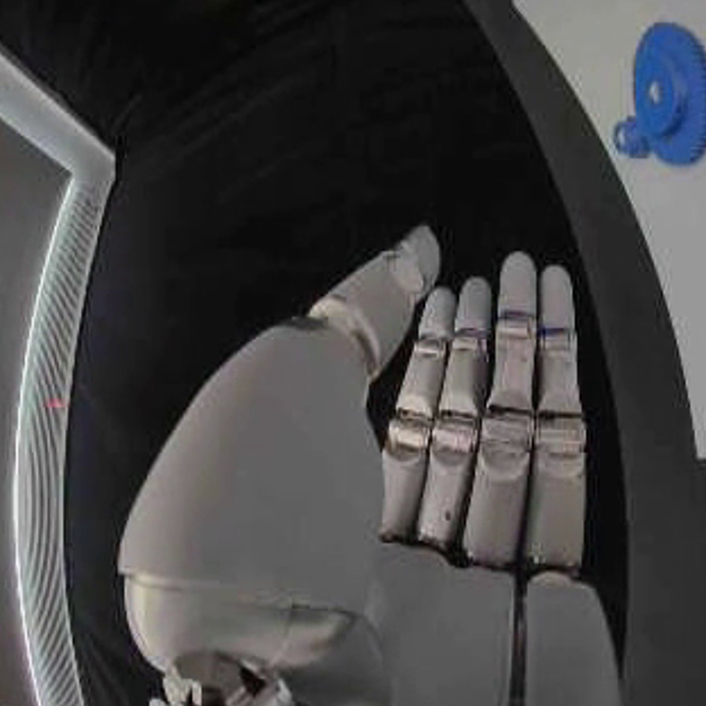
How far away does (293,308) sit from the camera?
0.750 m

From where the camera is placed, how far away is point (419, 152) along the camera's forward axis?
0.724 m

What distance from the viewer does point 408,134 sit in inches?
29.31

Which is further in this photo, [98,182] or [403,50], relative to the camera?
[98,182]

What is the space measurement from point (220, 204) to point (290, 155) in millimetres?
278

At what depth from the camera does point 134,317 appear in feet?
3.299

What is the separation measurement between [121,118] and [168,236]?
0.875 meters

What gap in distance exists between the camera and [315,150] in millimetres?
837

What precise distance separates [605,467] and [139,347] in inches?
53.49

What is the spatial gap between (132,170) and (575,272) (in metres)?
1.890

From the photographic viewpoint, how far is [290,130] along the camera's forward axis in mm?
889

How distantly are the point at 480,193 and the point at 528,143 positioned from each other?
0.185 meters

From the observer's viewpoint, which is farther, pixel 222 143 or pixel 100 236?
pixel 100 236

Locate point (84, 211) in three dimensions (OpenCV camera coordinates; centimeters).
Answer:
(-142.3, -61.7, 119.7)

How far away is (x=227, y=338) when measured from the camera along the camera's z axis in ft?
2.698

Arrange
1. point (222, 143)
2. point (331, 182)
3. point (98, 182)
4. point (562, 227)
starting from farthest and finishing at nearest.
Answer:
point (98, 182)
point (222, 143)
point (331, 182)
point (562, 227)

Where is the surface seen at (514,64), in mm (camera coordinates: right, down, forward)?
(197, -282, 280)

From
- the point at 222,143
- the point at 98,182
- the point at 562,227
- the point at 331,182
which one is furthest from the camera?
the point at 98,182

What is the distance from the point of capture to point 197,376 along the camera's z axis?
833 millimetres

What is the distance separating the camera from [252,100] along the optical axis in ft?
3.266

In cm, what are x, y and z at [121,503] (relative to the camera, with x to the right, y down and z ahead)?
(-85.1, 43.7, 87.7)

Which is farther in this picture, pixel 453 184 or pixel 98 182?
pixel 98 182

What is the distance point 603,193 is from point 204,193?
114.0 cm
